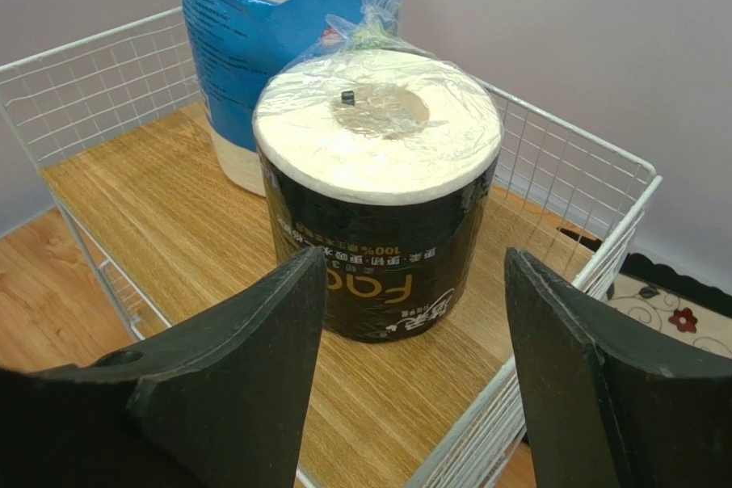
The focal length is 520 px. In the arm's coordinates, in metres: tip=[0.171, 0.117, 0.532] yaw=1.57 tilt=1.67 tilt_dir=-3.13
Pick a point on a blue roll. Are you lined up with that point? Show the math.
Blue roll: at (271, 15)
Where the gripper would land if it went straight down: (399, 415)
Offset right in the picture ≈ -0.064 m
Offset up in the picture ≈ 0.122 m
Picture right, in the arm's axes = (cos(yaw), sin(yaw)) = (cos(1.57), sin(1.57)) = (0.001, 1.000)
Picture up, in the arm's axes = (-sin(yaw), cos(yaw)) = (-1.000, 0.001)
Move = offset right · picture right + offset up · picture up = -0.064 · (0.001, 1.000) + 0.122 · (-1.000, 0.001) = (-0.122, -0.064) m
New position = tip + move = (0.171, 0.117) + (-0.122, -0.064) = (0.049, 0.053) m
Distance to move = √((-0.122)² + (-0.064)²) = 0.138 m
Lined up (within 0.02 m)? 0.138 ≥ 0.02, so no
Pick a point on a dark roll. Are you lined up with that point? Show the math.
Dark roll: at (380, 197)
Where the gripper would land if it went straight down: (399, 415)
Offset right in the picture ≈ -0.011 m
Offset up in the picture ≈ 0.036 m
Picture right, in the arm's axes = (cos(yaw), sin(yaw)) = (cos(1.57), sin(1.57)) = (0.001, 1.000)
Picture up, in the arm's axes = (-sin(yaw), cos(yaw)) = (-1.000, 0.001)
Move = offset right · picture right + offset up · picture up = -0.011 · (0.001, 1.000) + 0.036 · (-1.000, 0.001) = (-0.036, -0.011) m
New position = tip + move = (0.171, 0.117) + (-0.036, -0.011) = (0.135, 0.106) m
Distance to move = √((-0.036)² + (-0.011)²) = 0.038 m
Lined up (within 0.02 m)? 0.038 ≥ 0.02, so no
